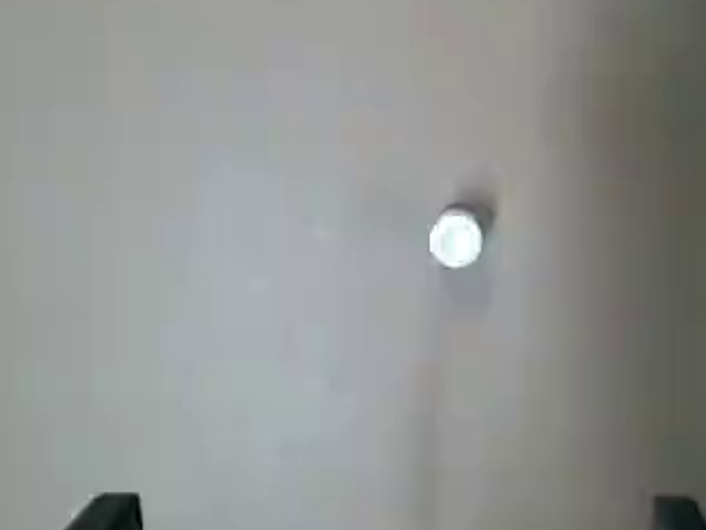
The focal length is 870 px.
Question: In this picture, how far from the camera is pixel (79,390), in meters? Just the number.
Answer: 0.649

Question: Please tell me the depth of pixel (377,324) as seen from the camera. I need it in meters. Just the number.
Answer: 0.613

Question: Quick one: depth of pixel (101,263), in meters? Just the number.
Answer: 0.630

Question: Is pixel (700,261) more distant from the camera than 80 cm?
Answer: No

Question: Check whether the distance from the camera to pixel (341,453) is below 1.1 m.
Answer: Yes

